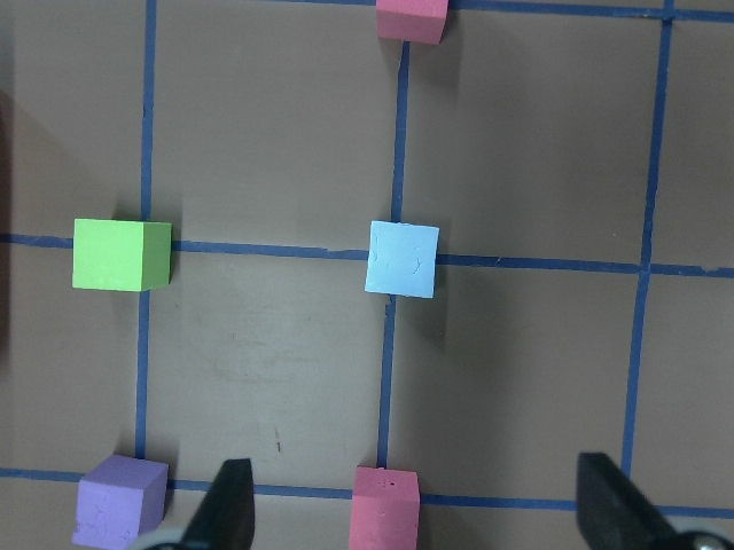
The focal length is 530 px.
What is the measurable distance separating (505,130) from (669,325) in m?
0.246

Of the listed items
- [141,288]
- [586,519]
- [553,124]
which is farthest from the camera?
[553,124]

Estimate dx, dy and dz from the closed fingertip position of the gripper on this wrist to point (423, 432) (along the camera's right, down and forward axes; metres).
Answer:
(0.039, 0.098, 0.362)

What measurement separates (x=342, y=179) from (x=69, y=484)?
1.350ft

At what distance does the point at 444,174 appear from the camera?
1.657 ft

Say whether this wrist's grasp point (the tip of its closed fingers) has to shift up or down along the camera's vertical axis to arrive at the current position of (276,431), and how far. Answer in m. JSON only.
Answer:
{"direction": "down", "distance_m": 0.098}

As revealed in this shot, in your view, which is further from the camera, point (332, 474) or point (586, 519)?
point (332, 474)

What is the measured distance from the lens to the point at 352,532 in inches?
18.54

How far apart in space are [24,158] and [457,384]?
474 millimetres

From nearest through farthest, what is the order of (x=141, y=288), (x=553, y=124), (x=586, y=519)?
(x=586, y=519) → (x=141, y=288) → (x=553, y=124)

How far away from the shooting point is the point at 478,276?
511 millimetres

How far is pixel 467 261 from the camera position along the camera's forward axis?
51.0 centimetres

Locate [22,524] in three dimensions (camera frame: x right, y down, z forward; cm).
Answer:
(-35.7, 25.6, 53.7)

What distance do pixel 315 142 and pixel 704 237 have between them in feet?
1.250

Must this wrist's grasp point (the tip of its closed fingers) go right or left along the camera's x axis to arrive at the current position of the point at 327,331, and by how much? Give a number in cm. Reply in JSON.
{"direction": "left", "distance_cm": 5.5}

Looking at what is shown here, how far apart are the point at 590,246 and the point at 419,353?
193 mm

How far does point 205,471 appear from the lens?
53.0 centimetres

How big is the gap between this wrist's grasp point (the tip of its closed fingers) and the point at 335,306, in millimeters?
360

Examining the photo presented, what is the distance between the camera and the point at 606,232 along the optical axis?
0.505m

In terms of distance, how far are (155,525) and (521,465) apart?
36.1cm

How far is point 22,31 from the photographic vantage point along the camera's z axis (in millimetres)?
503

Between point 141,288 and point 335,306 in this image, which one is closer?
point 141,288

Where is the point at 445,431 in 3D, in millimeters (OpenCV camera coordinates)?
(72, 155, 522)

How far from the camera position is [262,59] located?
0.501 meters

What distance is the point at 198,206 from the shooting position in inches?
20.14

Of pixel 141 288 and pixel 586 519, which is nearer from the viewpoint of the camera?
pixel 586 519

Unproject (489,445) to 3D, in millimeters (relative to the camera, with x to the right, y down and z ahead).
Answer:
(115, 169, 522)
